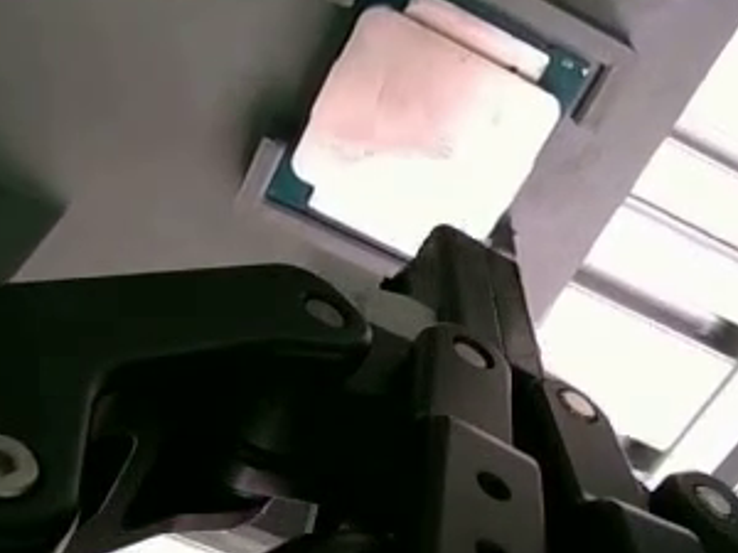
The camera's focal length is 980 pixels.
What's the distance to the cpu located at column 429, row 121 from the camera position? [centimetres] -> 19.0 centimetres
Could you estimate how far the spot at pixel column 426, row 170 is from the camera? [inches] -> 7.7 inches
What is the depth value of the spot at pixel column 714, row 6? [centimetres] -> 19.2 centimetres
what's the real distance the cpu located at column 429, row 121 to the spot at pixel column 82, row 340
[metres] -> 0.110 metres
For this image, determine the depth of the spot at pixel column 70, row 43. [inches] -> 8.0 inches
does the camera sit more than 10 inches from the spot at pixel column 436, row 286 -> nope
